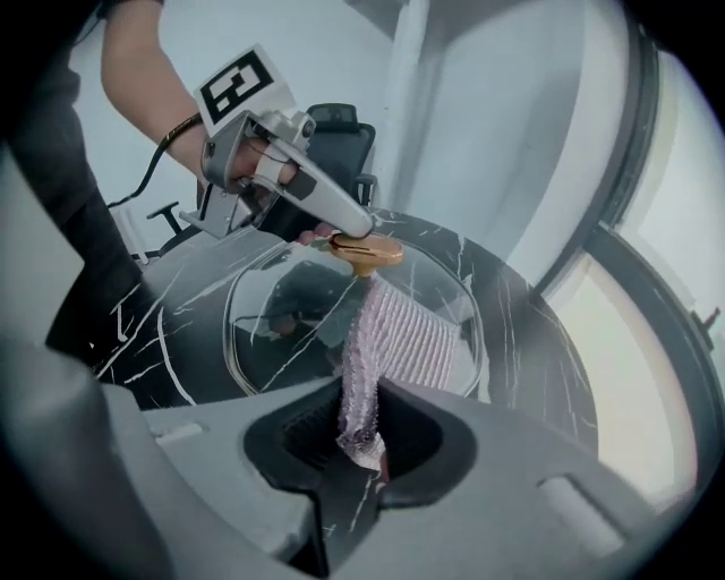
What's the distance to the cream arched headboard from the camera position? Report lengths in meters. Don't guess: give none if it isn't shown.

none

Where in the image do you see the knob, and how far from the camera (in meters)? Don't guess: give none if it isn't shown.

(373, 253), 0.155 m

